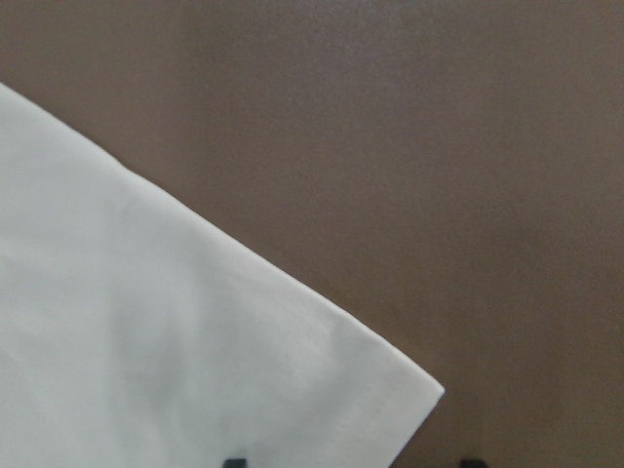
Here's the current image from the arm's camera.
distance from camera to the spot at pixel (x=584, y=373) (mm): 143
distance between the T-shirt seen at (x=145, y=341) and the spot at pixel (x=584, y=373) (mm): 143
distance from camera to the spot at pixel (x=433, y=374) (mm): 146
